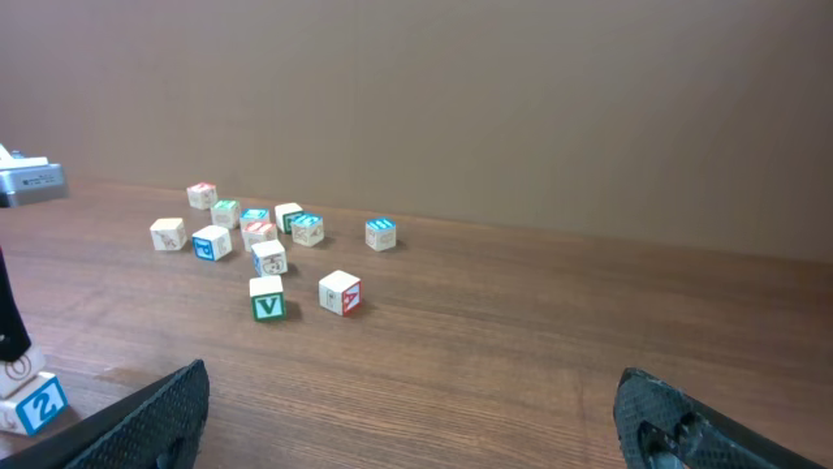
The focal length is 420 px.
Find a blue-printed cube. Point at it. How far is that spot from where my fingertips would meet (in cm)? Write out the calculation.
Where the fingertips would meet: at (411, 388), depth ≈ 9.5 cm
Blue-printed cube: at (380, 227), depth ≈ 52.4 cm
Ahead = object depth - fingertip depth = 52.4 - 9.5 = 42.9 cm
Right of the fingertips ≈ -3.9 cm
Down from the fingertips ≈ -4.2 cm
Total distance = √(ahead² + right² + down²) = √(42.9² + (-3.9)² + (-4.2)²) = 43.3 cm
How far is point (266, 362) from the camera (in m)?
0.35
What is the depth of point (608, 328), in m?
0.41
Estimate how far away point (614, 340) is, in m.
0.39
